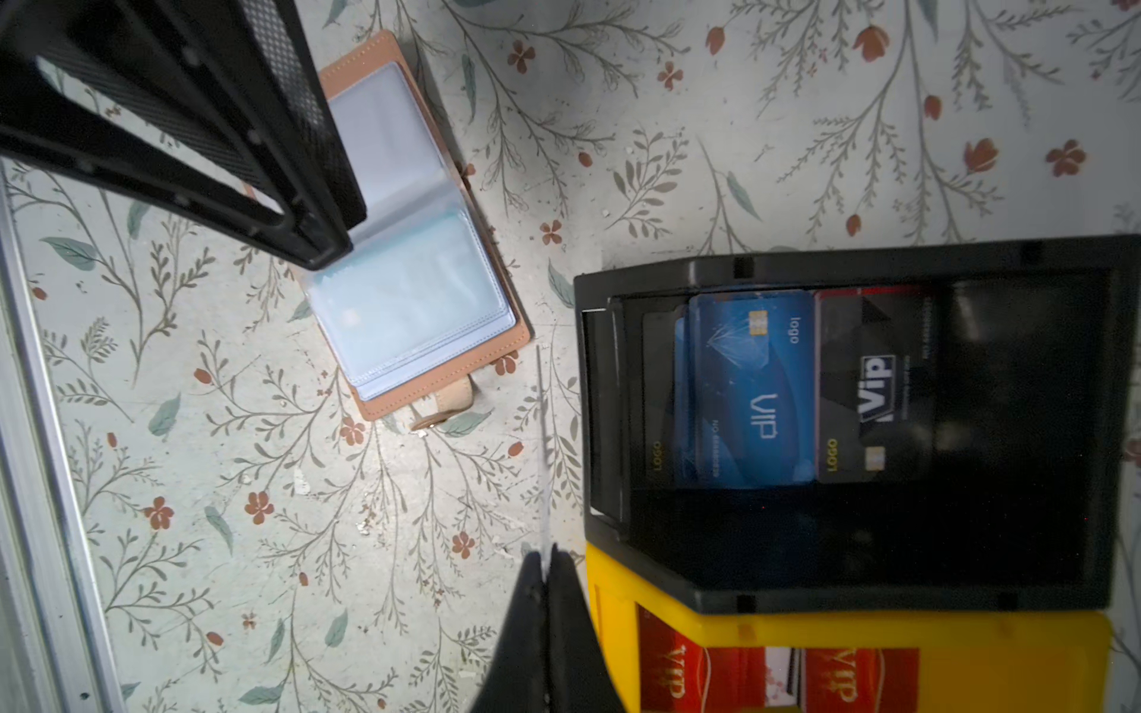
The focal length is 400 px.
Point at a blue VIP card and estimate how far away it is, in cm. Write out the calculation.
Location: (750, 330)
Endpoints: (692, 391), (814, 388)
Span in the image = √((814 − 692)² + (391 − 388)²) = 122 px
Physical span ≈ 5.8 cm
Distance from the camera = focal length × physical span ÷ span in the image = 400 × 5.8 ÷ 122 = 19.0 cm
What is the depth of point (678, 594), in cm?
14.7
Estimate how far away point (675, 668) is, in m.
0.218
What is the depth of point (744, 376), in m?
0.195
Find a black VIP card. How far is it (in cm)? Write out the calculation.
Location: (873, 322)
Endpoints: (818, 384), (934, 383)
Span in the image = √((934 − 818)² + (384 − 383)²) = 116 px
Physical span ≈ 5.4 cm
Distance from the camera = focal length × physical span ÷ span in the image = 400 × 5.4 ÷ 116 = 18.6 cm
